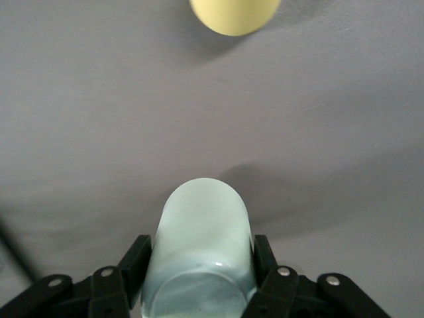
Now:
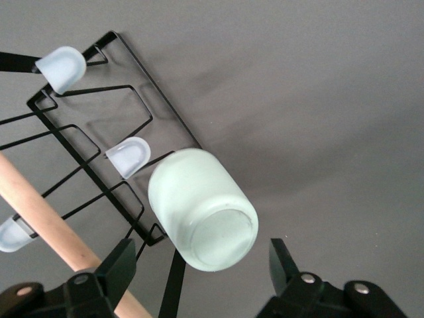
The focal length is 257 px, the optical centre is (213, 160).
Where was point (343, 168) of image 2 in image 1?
out of view
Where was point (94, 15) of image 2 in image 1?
out of view
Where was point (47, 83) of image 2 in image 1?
out of view
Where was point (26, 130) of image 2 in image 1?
out of view
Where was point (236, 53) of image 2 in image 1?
[88, 221]
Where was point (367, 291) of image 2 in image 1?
on the gripper
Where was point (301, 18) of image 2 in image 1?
[160, 200]
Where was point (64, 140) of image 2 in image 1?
out of view
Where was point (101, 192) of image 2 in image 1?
out of view
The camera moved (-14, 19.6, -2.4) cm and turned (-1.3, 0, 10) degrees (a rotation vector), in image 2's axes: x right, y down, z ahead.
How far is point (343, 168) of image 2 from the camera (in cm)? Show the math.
Same point in image 1: out of view, so can't triangulate
Depth ≈ 32.2 cm
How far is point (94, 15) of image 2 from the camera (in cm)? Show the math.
Same point in image 1: out of view, so can't triangulate
Depth ≈ 27.1 cm
